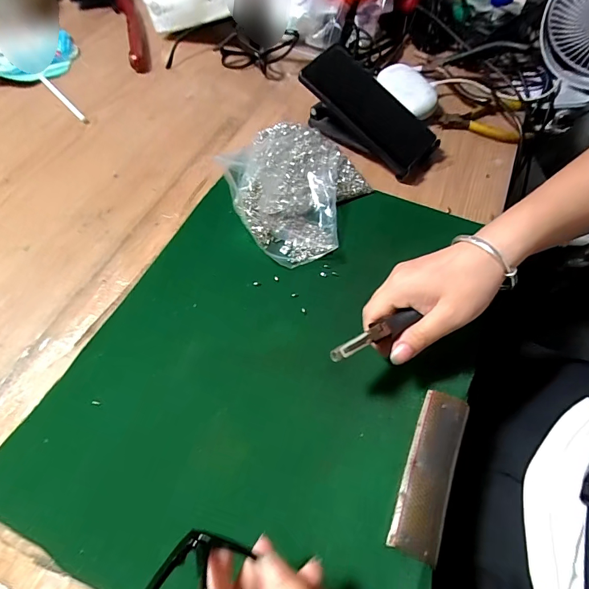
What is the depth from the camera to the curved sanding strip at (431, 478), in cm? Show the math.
Edge pixels: (450, 395), (410, 556)
Real size across the view ≈ 12.5 cm
Size in the image = √((450 - 410)² + (556 - 395)²) = 166 px
Focal length ≈ 380 px
Depth = focal length × real size / size in the image = 380 × 12.5 / 166 = 28.6 cm
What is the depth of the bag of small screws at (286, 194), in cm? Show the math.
Edge pixels: (259, 132), (334, 250)
Real size across the view ≈ 15.5 cm
Size in the image = √((334 - 259)² + (250 - 132)²) = 140 px
Depth = focal length × real size / size in the image = 380 × 15.5 / 140 = 42.1 cm
